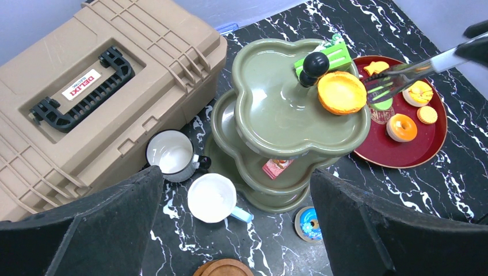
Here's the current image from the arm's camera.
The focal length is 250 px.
Operator: For alignment with the white mug near (212, 195), would you move the gripper left or right?
Robot: Left.
Operator: How far does the TCP still need to travel forward to reach the level of the white mug near (212, 195) (centimetres)?
Robot: About 12 centimeters.
